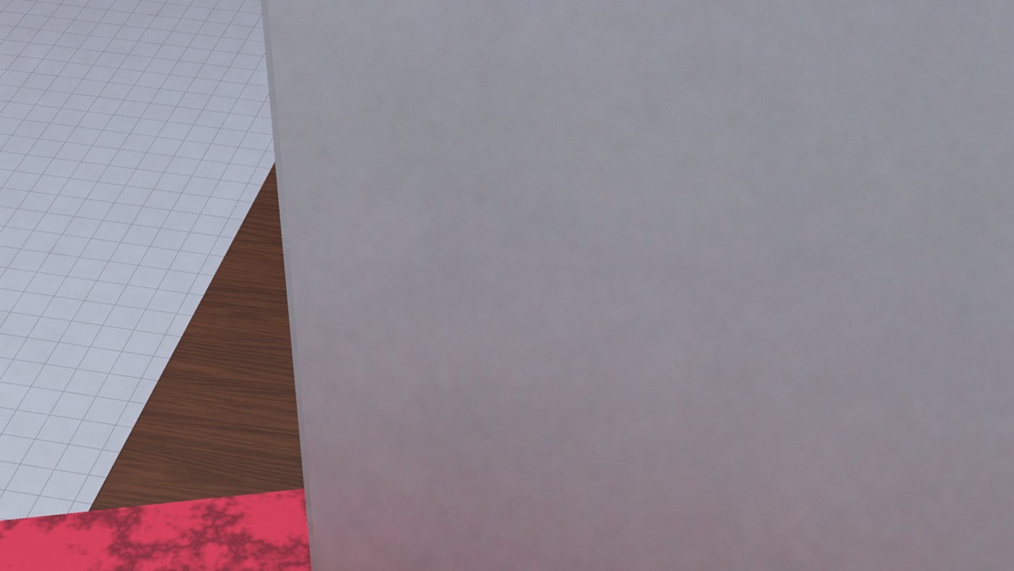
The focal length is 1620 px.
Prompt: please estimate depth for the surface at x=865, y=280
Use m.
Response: 0.60 meters.

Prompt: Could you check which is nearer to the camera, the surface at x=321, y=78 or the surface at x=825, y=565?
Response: The surface at x=321, y=78.

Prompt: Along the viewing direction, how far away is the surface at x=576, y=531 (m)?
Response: 0.71 meters.

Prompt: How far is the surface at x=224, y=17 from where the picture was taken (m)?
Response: 2.46 meters.

